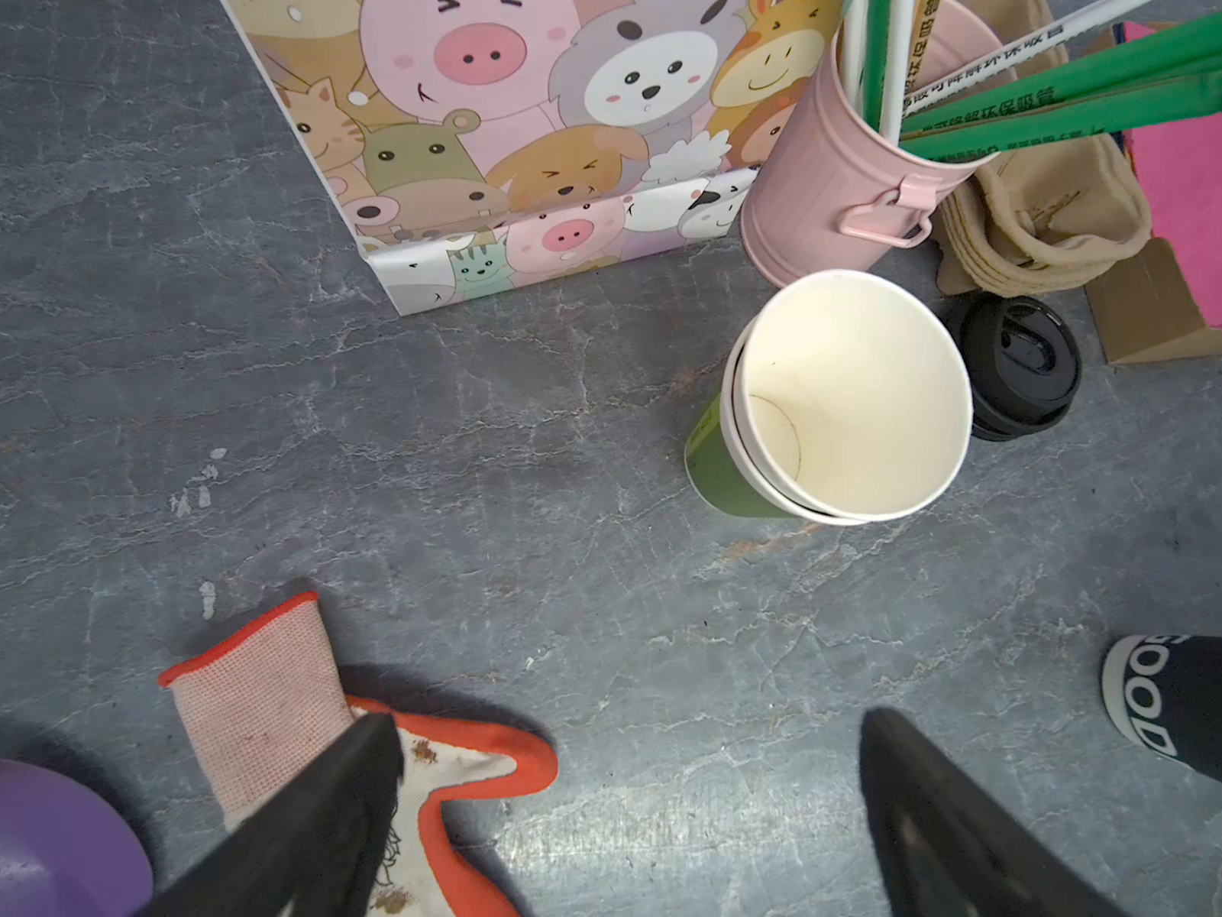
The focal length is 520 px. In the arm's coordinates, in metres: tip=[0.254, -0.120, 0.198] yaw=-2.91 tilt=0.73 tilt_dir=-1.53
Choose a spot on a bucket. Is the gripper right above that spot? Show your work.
Bucket: at (842, 196)
Going straight down, the gripper lands at: (557, 644)
Offset right in the image ≈ 0.131 m
Offset up in the image ≈ 0.204 m
Image right, in the arm's axes = (cos(yaw), sin(yaw)) = (cos(-2.91), sin(-2.91)) = (-0.973, -0.230)
Image up, in the arm's axes = (-sin(yaw), cos(yaw)) = (0.230, -0.973)
Move = offset right * image right + offset up * image up = 0.131 * (-0.973, -0.230) + 0.204 * (0.230, -0.973) = (-0.081, -0.229) m
New position = tip + move = (0.254, -0.120) + (-0.081, -0.229) = (0.173, -0.349) m
Length of the move = sqrt((-0.081)^2 + (-0.229)^2) = 0.243 m
Lined up (within 0.02 m)? 0.243 >= 0.02, so no
